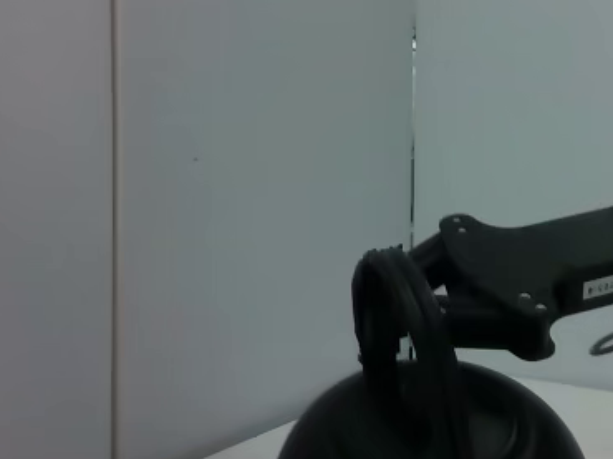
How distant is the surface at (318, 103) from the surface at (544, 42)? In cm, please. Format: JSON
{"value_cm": 22.3}
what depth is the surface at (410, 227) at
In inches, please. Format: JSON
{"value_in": 38.3}
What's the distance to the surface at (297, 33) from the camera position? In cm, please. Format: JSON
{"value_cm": 79.3}
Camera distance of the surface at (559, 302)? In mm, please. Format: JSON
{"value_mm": 461}
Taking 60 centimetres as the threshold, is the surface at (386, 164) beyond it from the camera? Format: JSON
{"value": true}
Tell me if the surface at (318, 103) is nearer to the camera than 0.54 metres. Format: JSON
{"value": false}
